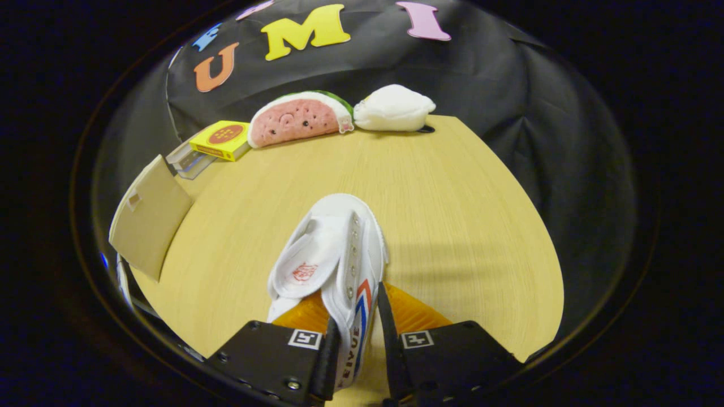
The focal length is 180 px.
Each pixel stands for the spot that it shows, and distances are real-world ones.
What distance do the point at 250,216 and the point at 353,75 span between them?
627 millimetres

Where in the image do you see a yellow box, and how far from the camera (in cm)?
(222, 139), 40.5 cm

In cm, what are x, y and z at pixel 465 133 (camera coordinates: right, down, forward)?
(26.0, -22.4, 39.5)

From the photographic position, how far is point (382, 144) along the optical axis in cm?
36.0

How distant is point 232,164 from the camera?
16.18 inches

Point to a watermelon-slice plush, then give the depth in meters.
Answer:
[299, 118], 0.368 meters

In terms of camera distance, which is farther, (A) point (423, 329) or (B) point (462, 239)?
(B) point (462, 239)

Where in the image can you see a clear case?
[189, 161]

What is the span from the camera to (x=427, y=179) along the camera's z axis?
0.260 metres

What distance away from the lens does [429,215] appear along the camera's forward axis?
0.210 meters

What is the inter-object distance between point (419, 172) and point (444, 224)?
0.114 meters

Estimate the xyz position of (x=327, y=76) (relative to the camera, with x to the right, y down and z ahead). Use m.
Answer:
(-0.148, -0.551, 0.484)

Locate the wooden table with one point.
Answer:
[453, 215]

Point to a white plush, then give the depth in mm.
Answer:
(392, 109), 337 mm

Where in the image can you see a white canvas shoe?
(331,254)

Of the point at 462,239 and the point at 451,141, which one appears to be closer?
the point at 462,239

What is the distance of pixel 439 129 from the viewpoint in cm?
41.8

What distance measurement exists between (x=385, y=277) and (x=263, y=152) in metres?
0.474

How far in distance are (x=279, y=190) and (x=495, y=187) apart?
350mm

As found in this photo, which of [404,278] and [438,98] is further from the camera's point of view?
[438,98]

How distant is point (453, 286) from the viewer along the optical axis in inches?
5.65

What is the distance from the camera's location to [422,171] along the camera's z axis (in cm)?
27.5

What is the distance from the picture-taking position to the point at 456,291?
0.140 m
